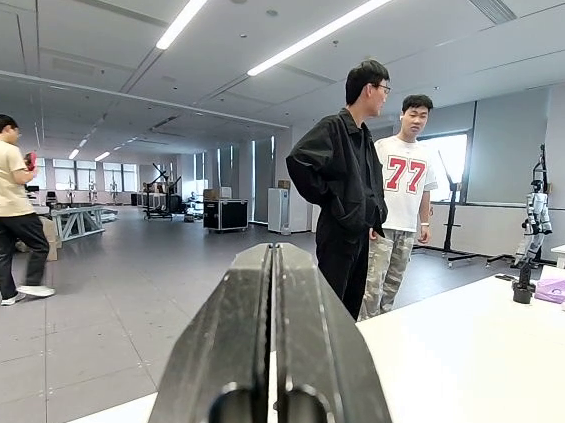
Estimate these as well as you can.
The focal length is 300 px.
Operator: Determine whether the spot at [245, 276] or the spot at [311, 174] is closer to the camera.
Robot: The spot at [245, 276] is closer to the camera.
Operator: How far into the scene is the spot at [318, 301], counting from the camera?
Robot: It's 0.066 m away.
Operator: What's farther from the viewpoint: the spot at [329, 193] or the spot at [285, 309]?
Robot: It would be the spot at [329, 193].
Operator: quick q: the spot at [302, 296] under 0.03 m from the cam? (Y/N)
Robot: N.
